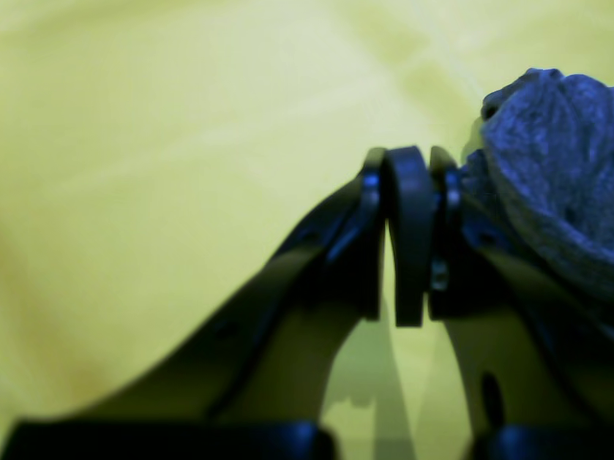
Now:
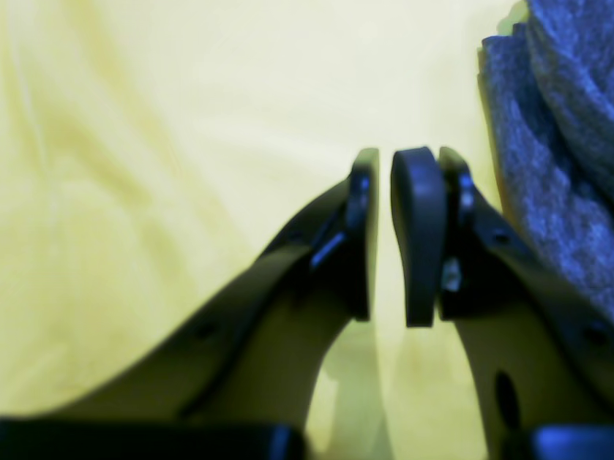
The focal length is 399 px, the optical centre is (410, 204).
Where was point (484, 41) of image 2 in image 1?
hidden
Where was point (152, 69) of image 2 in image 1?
[123, 306]
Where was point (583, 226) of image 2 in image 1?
hidden
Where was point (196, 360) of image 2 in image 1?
on the gripper
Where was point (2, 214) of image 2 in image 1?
out of view
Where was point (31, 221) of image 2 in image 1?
out of view
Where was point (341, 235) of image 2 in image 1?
on the gripper
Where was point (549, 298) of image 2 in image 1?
on the gripper
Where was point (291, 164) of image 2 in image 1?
hidden
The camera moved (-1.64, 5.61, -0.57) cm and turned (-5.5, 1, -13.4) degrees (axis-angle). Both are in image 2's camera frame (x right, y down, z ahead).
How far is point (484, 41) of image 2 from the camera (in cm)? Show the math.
In image 1: hidden, so can't triangulate
Estimated depth ≈ 18.8 cm
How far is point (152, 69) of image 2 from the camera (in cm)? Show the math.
In image 1: (123, 306)
Lens distortion: small
With the camera's turn undone = (123, 306) rotated by (5.5, -1, 13.4) degrees = (104, 198)
Disparity in y = 198 − 69 = 129 px
Pixels from centre = 198 − 204 = -6 px
Depth = (focal length × move down − pixels from centre × move ahead) ÷ disparity = (399 × 5.61 − (-6) × (-0.57)) ÷ 129 = (2238.39 − 3.42) ÷ 129 = 2234.97 ÷ 129 = 17.3 cm
